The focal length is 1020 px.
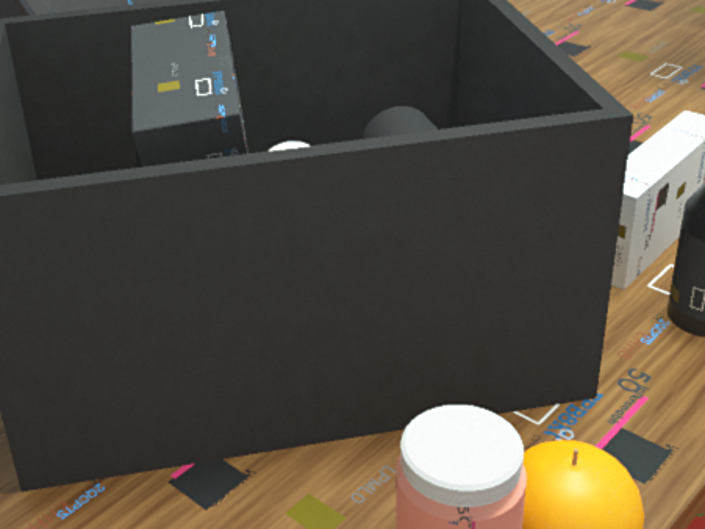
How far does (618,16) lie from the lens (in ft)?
4.492

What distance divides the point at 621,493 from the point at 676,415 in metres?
0.170

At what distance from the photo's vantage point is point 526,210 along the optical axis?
63.6cm

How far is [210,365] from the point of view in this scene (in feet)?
2.121

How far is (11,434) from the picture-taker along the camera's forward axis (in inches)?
25.24

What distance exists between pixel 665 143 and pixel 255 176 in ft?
1.422

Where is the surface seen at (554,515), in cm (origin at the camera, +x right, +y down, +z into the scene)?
(10.8, 13.5, 56.3)

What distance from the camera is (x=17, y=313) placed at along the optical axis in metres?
0.595

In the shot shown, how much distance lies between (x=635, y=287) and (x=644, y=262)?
0.087ft

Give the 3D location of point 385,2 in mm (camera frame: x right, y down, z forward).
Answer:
(27, -218, 845)

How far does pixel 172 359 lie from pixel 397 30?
0.373 metres

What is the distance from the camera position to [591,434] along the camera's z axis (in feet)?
2.321

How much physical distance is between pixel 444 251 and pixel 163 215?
0.580ft

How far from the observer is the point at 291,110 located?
0.879 metres

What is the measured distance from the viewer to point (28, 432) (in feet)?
2.111

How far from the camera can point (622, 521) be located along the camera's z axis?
1.856ft

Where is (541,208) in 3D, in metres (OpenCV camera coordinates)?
(0.117, -0.035, 0.638)
